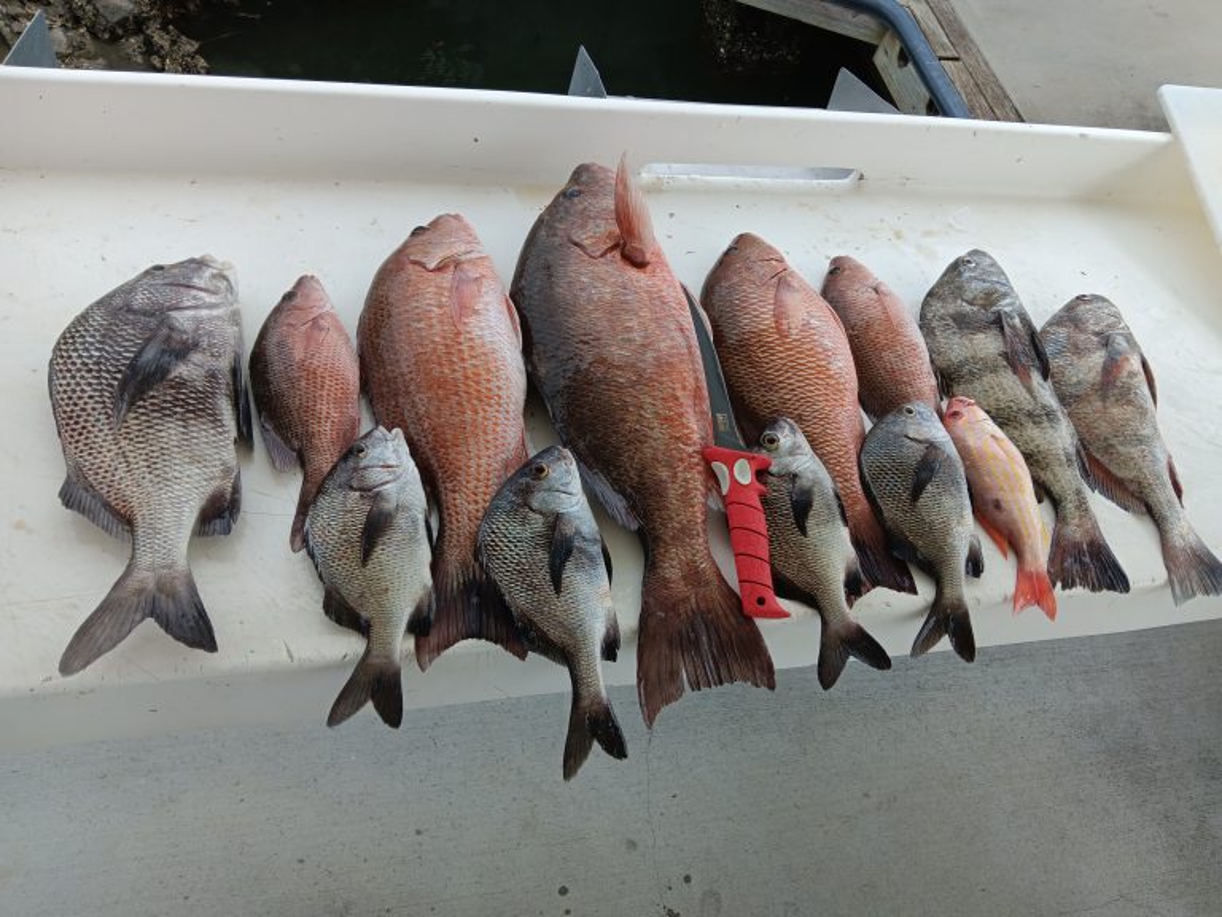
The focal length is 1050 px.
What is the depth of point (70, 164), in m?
1.235
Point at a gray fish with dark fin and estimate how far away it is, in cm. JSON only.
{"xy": [151, 440], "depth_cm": 97.0}
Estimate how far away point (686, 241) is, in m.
1.342
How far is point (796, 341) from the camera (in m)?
1.148
